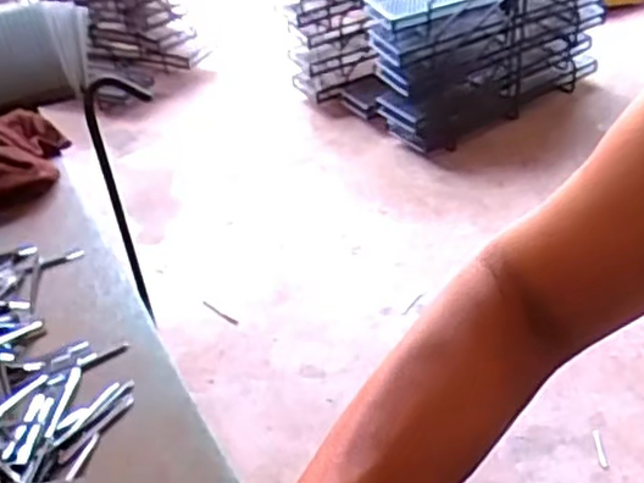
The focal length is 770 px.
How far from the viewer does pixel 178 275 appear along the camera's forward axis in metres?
1.551

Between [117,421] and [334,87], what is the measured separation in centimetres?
145.3

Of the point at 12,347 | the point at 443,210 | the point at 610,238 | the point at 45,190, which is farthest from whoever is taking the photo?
the point at 443,210

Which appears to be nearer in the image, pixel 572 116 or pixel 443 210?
pixel 443 210

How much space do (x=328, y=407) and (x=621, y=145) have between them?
1001 mm

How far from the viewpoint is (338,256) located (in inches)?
60.94

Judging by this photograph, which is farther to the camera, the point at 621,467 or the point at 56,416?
the point at 621,467

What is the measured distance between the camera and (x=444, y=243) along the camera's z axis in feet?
5.034

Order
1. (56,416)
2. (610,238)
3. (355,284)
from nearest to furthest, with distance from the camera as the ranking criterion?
(610,238)
(56,416)
(355,284)

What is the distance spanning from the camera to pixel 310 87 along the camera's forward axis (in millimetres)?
1933

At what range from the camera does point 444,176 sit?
1.693m

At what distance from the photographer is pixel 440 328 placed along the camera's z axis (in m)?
0.355

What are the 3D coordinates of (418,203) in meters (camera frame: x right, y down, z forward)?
(0.209, -0.082, 1.655)

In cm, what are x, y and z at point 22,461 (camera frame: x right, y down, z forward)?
(-20.5, 15.1, 52.8)

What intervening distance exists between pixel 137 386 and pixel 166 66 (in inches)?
62.94

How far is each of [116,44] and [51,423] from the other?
1.600m

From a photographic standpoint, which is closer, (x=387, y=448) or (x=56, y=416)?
(x=387, y=448)

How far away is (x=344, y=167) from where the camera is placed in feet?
5.735

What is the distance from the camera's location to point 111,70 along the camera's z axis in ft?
6.852

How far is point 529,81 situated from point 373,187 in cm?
48.1

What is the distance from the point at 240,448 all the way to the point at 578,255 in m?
0.968

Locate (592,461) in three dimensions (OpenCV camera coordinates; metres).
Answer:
(0.404, 0.329, 1.132)

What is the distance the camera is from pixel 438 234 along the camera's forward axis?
1564mm
